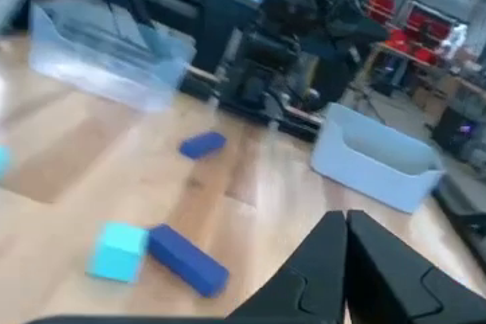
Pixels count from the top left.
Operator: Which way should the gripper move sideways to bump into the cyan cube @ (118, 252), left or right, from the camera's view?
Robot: left
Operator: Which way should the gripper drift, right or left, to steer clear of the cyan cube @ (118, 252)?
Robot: right
